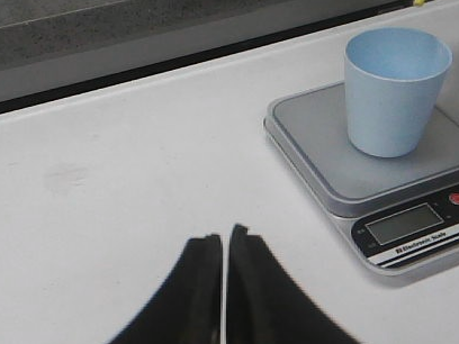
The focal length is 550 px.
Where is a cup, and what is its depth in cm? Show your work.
Position in the image: (396, 65)
Edge pixels: (398, 28), (398, 155)
Size in pixels = 155 - 28 = 127 px
Actual size ≈ 9.9 cm
Depth = focal length * actual size / size in pixels = 550 * 9.9 / 127 = 42.9 cm
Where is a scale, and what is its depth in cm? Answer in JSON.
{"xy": [434, 208], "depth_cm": 42.4}
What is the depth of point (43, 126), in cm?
56.9
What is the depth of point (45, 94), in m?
0.608
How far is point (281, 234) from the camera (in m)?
0.440
